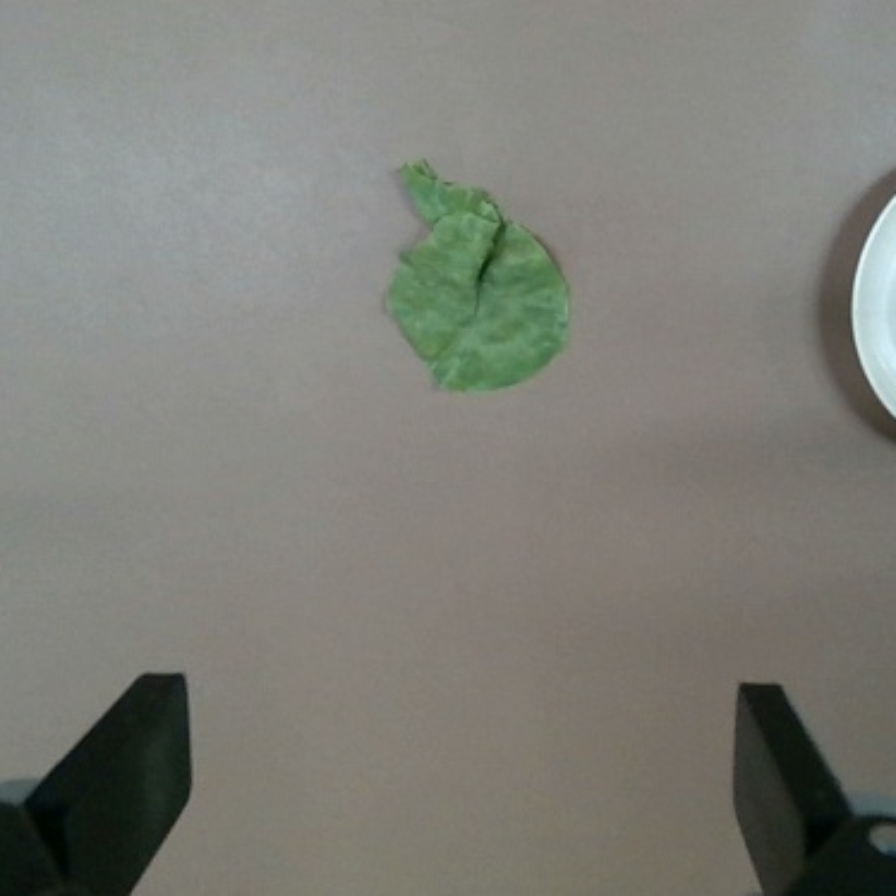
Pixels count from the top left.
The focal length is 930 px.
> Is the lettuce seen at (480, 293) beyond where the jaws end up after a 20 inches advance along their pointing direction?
No.
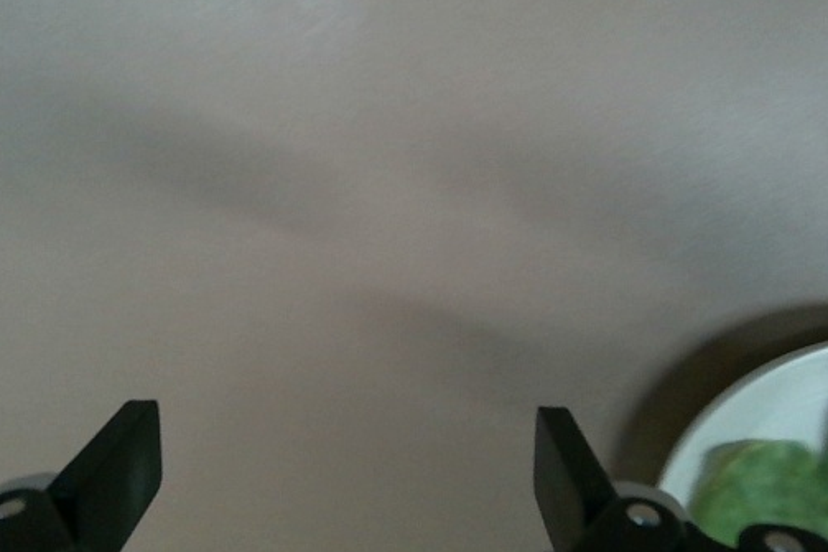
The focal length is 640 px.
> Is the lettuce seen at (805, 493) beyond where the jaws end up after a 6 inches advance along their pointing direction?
No.
